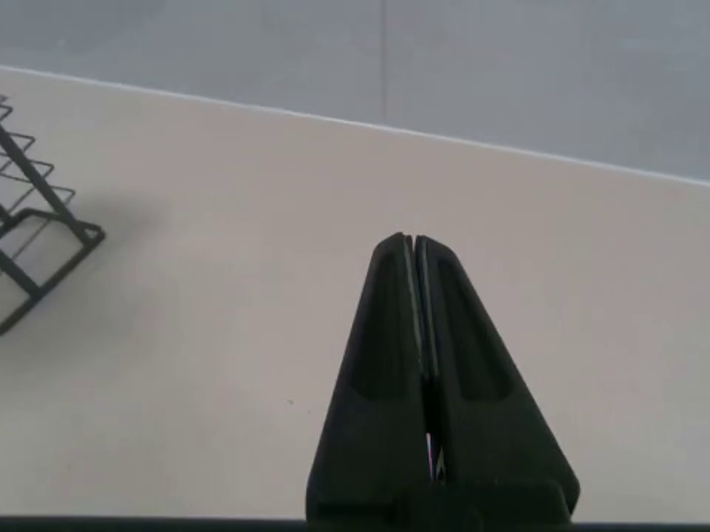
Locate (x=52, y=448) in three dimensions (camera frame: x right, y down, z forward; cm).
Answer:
(-25.2, 15.3, 41.0)

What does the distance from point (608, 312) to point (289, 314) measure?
336 millimetres

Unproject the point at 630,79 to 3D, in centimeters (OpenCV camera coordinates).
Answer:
(31.8, -21.6, 53.8)

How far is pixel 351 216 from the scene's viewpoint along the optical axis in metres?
0.606

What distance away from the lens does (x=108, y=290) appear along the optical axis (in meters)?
0.541

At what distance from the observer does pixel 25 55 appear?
2.980 feet

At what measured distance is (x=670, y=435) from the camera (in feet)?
1.313

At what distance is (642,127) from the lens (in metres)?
0.569

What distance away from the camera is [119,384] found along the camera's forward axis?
45.3 centimetres

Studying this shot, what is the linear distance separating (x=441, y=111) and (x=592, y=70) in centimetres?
19.3

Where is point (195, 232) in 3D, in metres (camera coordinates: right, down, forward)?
(-0.197, -0.042, 0.606)

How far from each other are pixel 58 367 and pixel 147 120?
44.4cm

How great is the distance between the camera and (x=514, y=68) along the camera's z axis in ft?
1.904

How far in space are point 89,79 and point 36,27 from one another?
11.0 cm

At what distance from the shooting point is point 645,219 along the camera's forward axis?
0.573 m

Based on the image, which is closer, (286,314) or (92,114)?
(286,314)

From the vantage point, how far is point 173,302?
0.525 metres

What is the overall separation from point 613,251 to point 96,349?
566 mm

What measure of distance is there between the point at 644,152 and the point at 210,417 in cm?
58.6

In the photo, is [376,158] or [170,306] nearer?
[170,306]

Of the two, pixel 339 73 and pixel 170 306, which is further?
pixel 339 73
